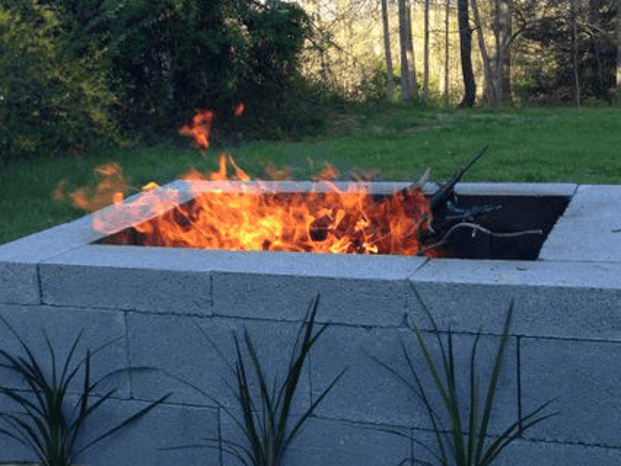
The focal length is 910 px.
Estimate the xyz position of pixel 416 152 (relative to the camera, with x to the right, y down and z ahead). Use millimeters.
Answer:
(1433, -1098, 12428)

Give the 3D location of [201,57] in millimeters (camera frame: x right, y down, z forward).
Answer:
(-1757, -2841, 14776)

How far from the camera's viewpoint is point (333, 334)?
2.93m

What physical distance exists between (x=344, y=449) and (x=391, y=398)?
0.26 metres

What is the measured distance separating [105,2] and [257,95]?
132 inches

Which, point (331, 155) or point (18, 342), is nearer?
point (18, 342)

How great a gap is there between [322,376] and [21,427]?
1.22m

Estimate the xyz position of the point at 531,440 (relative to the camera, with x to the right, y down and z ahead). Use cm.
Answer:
(67, 63, 279)

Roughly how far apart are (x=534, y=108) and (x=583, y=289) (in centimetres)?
1808

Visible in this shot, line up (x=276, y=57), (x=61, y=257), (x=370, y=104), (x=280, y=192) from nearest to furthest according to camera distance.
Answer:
(x=61, y=257)
(x=280, y=192)
(x=276, y=57)
(x=370, y=104)

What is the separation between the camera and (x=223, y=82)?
48.9 feet

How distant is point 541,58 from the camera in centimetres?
2403

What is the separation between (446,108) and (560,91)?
622 cm

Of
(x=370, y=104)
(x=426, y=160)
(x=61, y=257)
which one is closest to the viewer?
(x=61, y=257)

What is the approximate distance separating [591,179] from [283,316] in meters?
7.25

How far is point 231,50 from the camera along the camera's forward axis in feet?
49.0

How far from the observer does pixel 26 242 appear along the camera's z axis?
11.8 feet

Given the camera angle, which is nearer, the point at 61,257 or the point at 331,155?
the point at 61,257

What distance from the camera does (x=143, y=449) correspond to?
10.7 ft

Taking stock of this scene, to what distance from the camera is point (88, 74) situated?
12682 mm

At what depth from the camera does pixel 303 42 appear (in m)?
15.8

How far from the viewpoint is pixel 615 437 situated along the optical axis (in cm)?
269

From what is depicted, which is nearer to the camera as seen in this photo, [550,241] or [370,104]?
[550,241]
